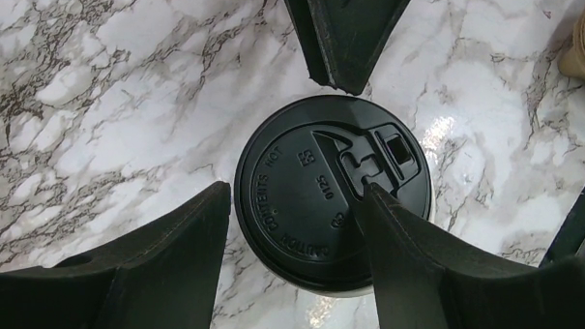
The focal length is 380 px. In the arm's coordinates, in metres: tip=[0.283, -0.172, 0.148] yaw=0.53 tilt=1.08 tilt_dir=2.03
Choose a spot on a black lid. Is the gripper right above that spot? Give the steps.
Black lid: at (307, 162)
Where the gripper would land: (294, 193)
Offset right in the picture ≈ 0.005 m
Offset up in the picture ≈ 0.013 m
Picture right, in the arm's axes = (cos(yaw), sin(yaw)) = (cos(0.53), sin(0.53)) = (0.863, 0.506)
Picture up, in the arm's axes = (-sin(yaw), cos(yaw)) = (-0.506, 0.863)
Move = offset right × picture right + offset up × picture up = 0.005 × (0.863, 0.506) + 0.013 × (-0.506, 0.863) = (-0.002, 0.014) m
Goal = tip + move = (0.283, -0.172) + (-0.002, 0.014) = (0.281, -0.158) m
Length of the move = √((-0.002)² + 0.014²) = 0.014 m
Lined up (within 0.02 m)? 0.014 < 0.02, so yes
